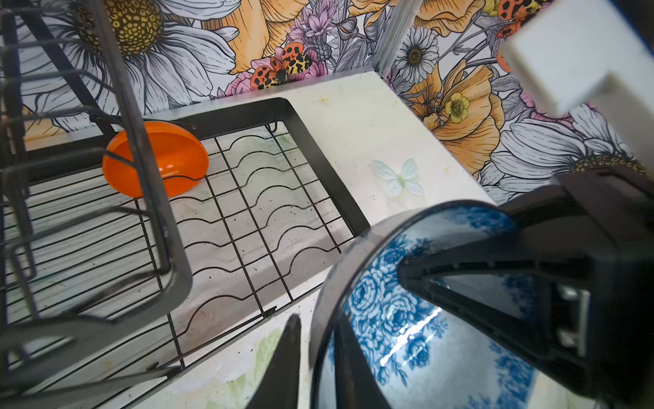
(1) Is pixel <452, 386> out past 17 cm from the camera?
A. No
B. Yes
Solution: A
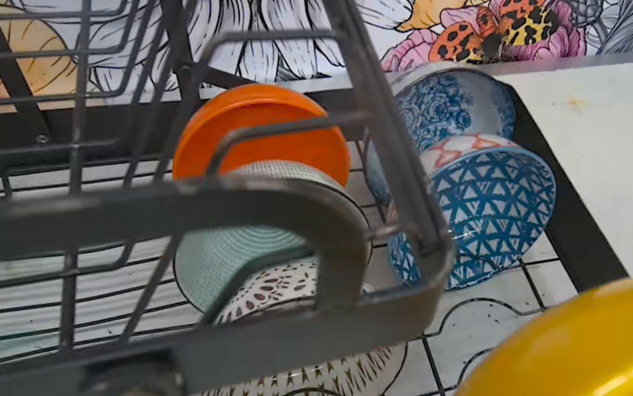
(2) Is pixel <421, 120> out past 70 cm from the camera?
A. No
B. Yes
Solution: A
